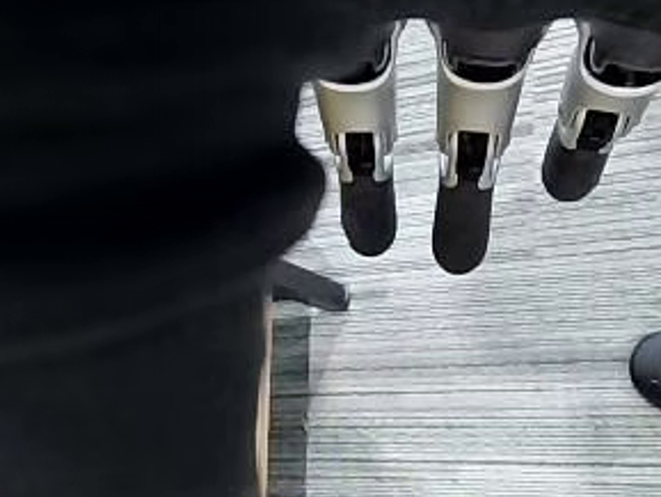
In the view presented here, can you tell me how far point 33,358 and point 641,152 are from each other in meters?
0.60

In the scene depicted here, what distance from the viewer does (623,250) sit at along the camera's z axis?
56.0 cm

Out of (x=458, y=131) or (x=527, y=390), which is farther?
(x=527, y=390)

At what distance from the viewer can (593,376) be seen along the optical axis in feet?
1.81

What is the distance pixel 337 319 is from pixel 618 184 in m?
0.29

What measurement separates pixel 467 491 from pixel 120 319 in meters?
0.59

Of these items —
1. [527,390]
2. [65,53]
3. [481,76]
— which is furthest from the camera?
[527,390]

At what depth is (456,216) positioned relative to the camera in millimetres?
163

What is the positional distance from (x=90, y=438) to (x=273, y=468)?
668 mm

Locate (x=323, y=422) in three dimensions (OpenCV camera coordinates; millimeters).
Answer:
(-6, 171, 671)

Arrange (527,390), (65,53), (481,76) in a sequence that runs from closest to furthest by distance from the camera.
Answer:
(65,53), (481,76), (527,390)

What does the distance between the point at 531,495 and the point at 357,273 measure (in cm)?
26.5

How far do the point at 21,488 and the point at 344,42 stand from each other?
4.4 cm

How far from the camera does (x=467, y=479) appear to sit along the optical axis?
587 millimetres

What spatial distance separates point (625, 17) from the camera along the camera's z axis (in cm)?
7.7

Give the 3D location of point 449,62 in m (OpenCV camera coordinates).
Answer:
(0.021, -0.032, 0.119)

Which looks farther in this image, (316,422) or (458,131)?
(316,422)

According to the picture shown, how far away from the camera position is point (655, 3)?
74 mm

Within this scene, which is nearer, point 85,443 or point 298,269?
point 85,443

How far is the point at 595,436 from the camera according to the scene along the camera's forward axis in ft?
1.78

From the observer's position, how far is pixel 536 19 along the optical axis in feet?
0.25

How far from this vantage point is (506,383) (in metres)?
0.59

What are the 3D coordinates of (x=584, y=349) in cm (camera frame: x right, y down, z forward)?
(21.6, 8.6, 56.1)
